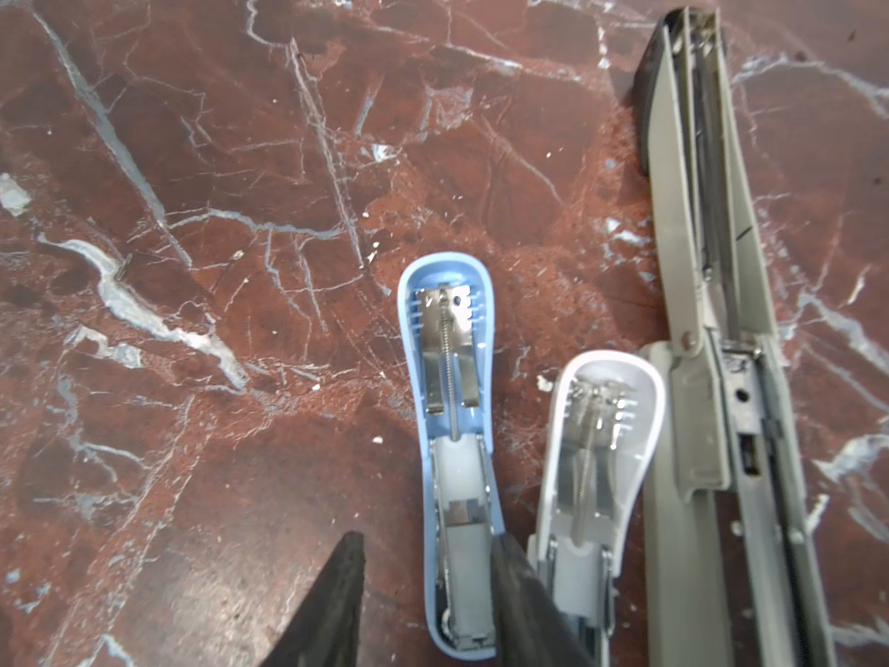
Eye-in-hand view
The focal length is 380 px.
<question>How far would the fingers have to move in a straight line to touch the long grey stapler at pixel [711, 231]? Round it.</question>
<answer>approx. 14 cm</answer>
<question>To aim at the white stapler at pixel [601, 416], where should the TCP go, across and up or down? Round it.</question>
<answer>5 cm to the right; 2 cm up</answer>
<question>How far do the arm's fingertips sit from the blue stapler at pixel [444, 357]? Round it.</question>
<answer>approx. 5 cm</answer>
